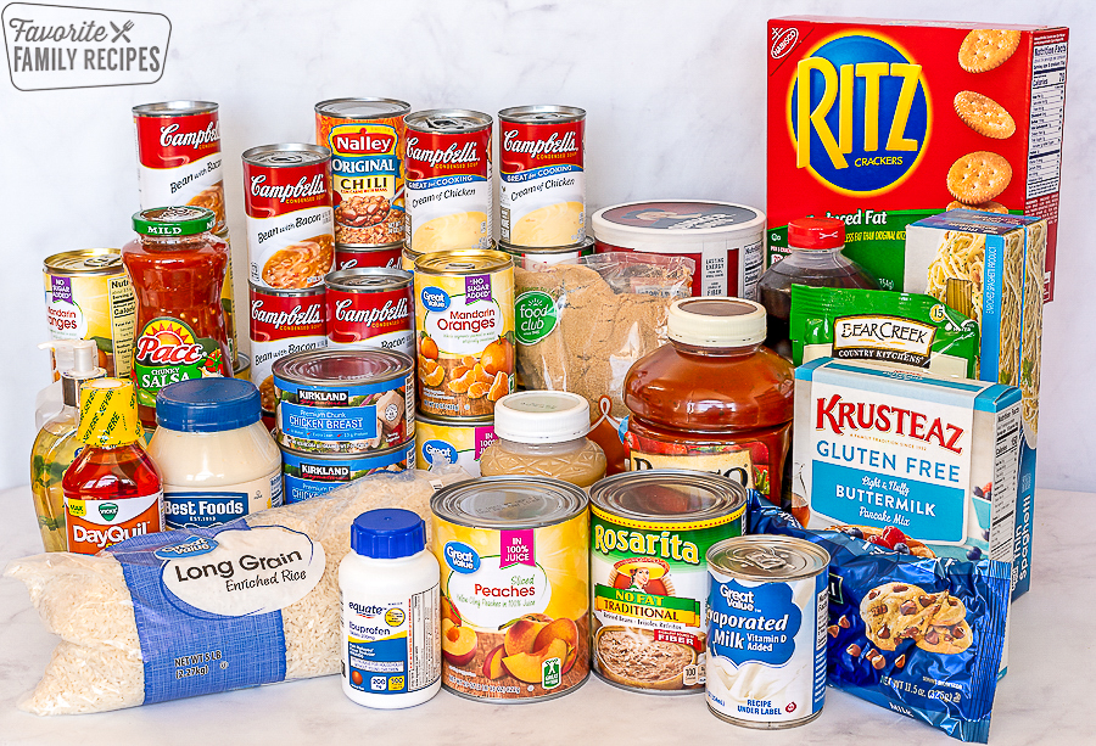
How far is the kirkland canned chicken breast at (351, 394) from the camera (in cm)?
133.5
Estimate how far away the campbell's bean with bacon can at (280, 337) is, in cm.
151.0
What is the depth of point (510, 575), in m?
1.130
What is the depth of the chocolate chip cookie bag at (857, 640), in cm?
110.9
